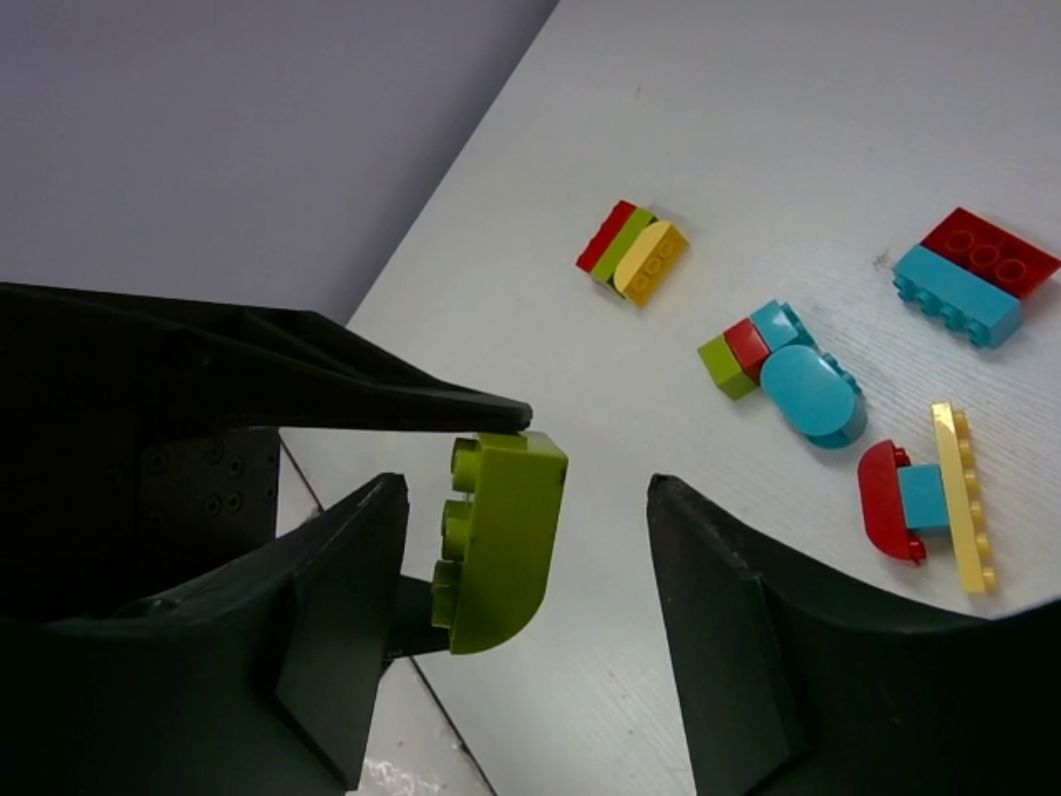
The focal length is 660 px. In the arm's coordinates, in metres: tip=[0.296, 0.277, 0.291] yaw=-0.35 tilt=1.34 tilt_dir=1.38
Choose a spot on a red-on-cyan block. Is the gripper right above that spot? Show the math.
Red-on-cyan block: at (970, 241)
Where the gripper would land: (525, 486)
Gap right in the image ~ 0.113 m
Gap up in the image ~ 0.188 m
Image right, in the arm's axes = (cos(yaw), sin(yaw)) = (cos(-0.35), sin(-0.35)) = (0.939, -0.343)
Image up, in the arm's axes = (-sin(yaw), cos(yaw)) = (0.343, 0.939)
Move = gap right * image right + gap up * image up = 0.113 * (0.939, -0.343) + 0.188 * (0.343, 0.939) = (0.171, 0.138) m
Goal = tip + move = (0.296, 0.277) + (0.171, 0.138) = (0.467, 0.415) m
Distance to move = sqrt(0.171**2 + 0.138**2) = 0.220 m
Lined up (within 0.02 m)? 0.220 >= 0.02, so no
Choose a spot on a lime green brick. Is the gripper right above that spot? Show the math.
Lime green brick: at (499, 534)
Where the gripper would land: (525, 486)
Gap right in the image ~ -0.004 m
Gap up in the image ~ -0.011 m
Image right, in the arm's axes = (cos(yaw), sin(yaw)) = (cos(-0.35), sin(-0.35)) = (0.939, -0.343)
Image up, in the arm's axes = (-sin(yaw), cos(yaw)) = (0.343, 0.939)
Move = gap right * image right + gap up * image up = -0.004 * (0.939, -0.343) + (-0.011) * (0.343, 0.939) = (-0.008, -0.009) m
Goal = tip + move = (0.296, 0.277) + (-0.008, -0.009) = (0.288, 0.268) m
Distance to move = sqrt((-0.008)**2 + (-0.009)**2) = 0.012 m
Lined up (within 0.02 m)? 0.012 < 0.02, so yes
